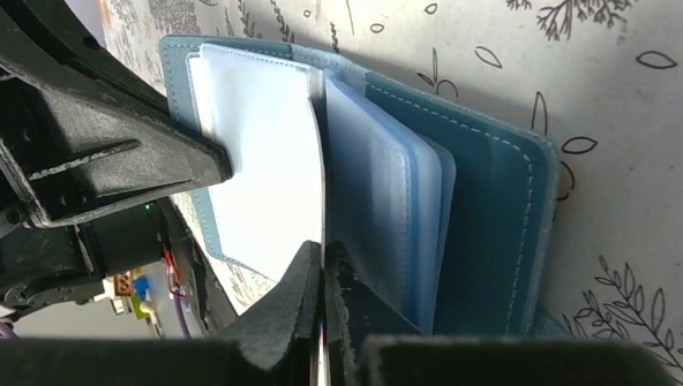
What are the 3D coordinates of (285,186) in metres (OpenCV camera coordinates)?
(-0.019, -0.002, 0.170)

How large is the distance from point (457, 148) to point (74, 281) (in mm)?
393

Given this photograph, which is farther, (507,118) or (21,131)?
(21,131)

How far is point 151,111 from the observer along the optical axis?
0.190m

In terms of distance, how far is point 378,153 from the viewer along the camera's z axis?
113mm

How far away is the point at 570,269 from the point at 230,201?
0.135 meters

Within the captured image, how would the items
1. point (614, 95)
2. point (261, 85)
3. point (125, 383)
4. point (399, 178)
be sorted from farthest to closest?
point (261, 85)
point (399, 178)
point (614, 95)
point (125, 383)

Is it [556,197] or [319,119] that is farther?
[319,119]

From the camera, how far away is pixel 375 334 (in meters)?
0.079

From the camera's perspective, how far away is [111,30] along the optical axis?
1.575 ft

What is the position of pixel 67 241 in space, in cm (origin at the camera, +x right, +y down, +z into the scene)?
(-22.4, 4.0, 40.0)

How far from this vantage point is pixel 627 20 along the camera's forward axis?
3.09 inches

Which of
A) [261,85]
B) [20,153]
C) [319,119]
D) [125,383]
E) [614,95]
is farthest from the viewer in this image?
[20,153]

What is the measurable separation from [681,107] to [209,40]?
0.474 feet

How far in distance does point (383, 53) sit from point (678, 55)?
0.072 meters

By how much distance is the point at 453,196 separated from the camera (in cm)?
11.3

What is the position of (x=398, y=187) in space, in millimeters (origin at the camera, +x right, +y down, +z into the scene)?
(12, -1, 106)

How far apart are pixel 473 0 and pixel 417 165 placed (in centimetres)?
3.6

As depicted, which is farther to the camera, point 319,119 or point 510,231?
point 319,119

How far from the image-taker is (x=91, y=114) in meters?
0.188

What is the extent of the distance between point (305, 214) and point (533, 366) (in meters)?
0.134

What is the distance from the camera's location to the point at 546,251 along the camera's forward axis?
9.9 centimetres

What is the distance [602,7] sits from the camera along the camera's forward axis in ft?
0.266
